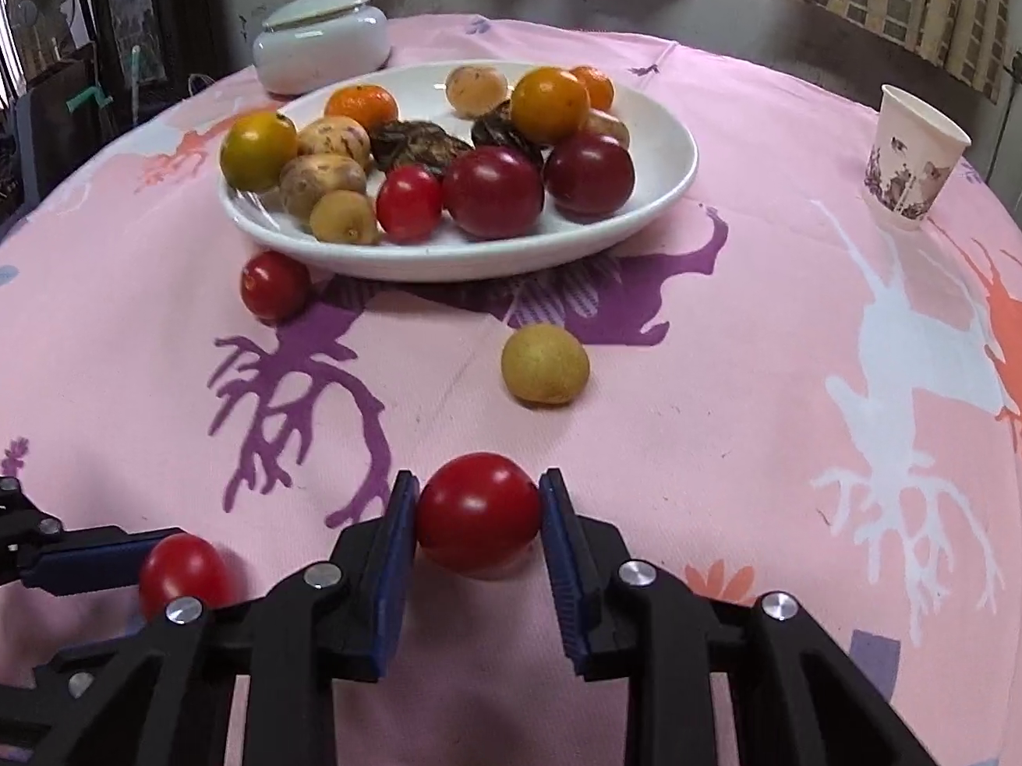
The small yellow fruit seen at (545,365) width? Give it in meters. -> ~0.028 m
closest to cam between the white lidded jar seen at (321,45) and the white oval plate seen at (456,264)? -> The white oval plate
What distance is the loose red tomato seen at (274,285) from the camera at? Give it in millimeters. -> ~177 mm
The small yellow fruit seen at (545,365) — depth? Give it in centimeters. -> ~14.3 cm
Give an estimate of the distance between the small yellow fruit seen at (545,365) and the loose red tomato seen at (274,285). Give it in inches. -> ~4.4 in
